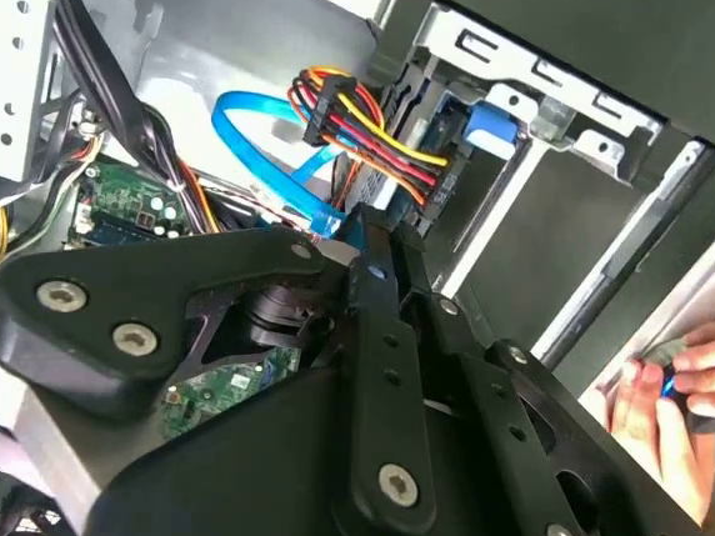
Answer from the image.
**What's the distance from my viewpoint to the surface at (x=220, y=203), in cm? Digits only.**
27.1

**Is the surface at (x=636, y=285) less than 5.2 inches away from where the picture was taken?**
No

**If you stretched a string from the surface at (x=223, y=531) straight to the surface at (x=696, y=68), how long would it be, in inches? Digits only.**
6.5

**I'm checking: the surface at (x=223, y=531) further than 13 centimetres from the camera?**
No

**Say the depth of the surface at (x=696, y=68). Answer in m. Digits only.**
0.142

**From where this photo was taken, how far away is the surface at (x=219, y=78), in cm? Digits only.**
29.8

